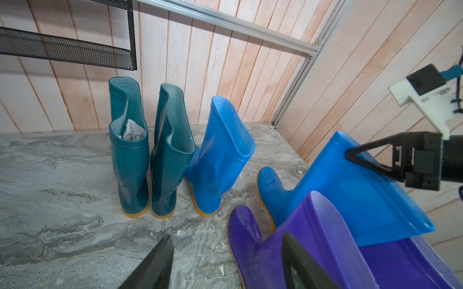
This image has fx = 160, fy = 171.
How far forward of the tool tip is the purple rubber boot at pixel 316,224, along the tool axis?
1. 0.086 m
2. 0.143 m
1
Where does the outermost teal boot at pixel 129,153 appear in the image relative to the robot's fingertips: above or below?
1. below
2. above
2
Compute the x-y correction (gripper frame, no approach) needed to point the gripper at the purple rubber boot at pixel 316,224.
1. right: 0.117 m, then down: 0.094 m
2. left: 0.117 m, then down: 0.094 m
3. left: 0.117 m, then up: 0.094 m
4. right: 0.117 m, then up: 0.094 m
1
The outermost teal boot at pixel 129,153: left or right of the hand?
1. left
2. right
1
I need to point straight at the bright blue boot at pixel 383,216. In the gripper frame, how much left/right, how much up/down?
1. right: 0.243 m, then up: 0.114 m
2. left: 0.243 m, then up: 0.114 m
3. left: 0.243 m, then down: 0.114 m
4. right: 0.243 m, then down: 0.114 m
4
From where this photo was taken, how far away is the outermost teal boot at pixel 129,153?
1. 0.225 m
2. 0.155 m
1
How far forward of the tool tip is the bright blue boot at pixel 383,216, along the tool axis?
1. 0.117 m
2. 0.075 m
1
